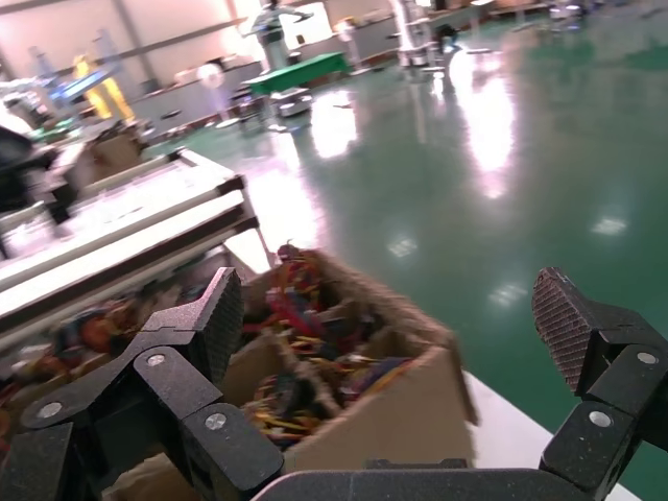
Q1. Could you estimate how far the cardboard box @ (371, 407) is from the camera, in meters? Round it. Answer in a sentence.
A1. The camera is separated from the cardboard box @ (371, 407) by 0.33 m.

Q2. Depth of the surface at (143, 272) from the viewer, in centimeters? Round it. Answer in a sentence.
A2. The z-distance from the camera to the surface at (143, 272) is 112 cm.

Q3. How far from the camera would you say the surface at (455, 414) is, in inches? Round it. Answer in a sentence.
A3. The surface at (455, 414) is at a depth of 15 in.

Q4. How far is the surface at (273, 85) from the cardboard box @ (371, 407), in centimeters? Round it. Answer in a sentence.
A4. The distance separating the surface at (273, 85) and the cardboard box @ (371, 407) is roughly 518 cm.

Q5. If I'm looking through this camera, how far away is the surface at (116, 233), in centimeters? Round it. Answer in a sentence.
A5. The depth of the surface at (116, 233) is 114 cm.

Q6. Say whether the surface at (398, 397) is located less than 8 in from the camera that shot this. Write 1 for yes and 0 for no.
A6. 0

